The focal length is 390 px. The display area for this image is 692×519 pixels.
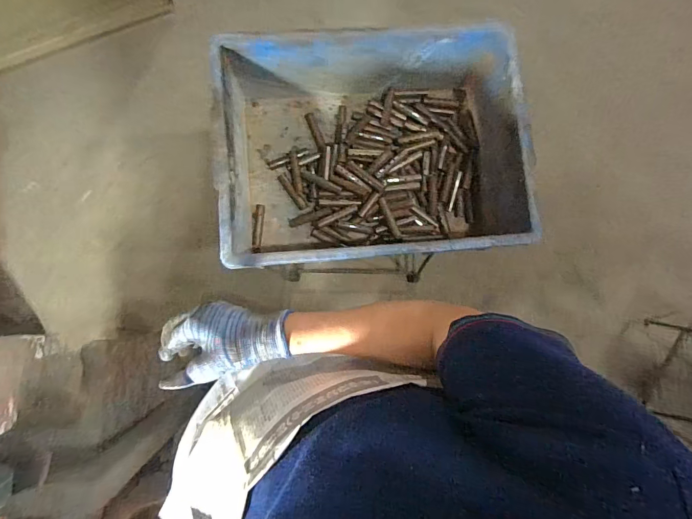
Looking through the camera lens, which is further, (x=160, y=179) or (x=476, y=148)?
(x=160, y=179)

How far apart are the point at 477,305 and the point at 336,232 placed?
2.958 feet

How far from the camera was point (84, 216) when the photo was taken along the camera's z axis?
147.6 centimetres

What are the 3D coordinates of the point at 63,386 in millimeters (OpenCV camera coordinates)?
(-541, 243, 748)

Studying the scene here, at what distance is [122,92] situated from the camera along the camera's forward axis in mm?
1509

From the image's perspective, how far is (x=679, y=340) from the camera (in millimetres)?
1332

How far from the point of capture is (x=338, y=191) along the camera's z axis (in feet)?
2.361

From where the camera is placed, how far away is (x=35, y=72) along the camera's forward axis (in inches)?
62.36

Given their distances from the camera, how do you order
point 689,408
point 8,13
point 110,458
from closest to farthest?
point 110,458 → point 689,408 → point 8,13

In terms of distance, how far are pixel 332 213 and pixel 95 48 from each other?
1.431 m

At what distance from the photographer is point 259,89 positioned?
77.3cm

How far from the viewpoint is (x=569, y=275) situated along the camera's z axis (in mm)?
1549

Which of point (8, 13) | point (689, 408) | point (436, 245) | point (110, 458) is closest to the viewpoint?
point (436, 245)

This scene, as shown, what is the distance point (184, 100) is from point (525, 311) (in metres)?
1.531

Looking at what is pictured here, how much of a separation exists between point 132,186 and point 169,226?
19.9cm

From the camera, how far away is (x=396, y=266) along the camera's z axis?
1.454 meters

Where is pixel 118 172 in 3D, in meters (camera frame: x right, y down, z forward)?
(-0.880, -0.337, 1.513)

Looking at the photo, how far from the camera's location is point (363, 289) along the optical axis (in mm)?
1472

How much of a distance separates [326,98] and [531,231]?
460mm

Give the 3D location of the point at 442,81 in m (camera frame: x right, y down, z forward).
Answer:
(0.198, -0.365, 0.804)

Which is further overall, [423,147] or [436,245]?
[423,147]

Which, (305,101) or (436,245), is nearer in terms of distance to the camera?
(436,245)

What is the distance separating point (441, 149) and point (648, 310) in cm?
140.3
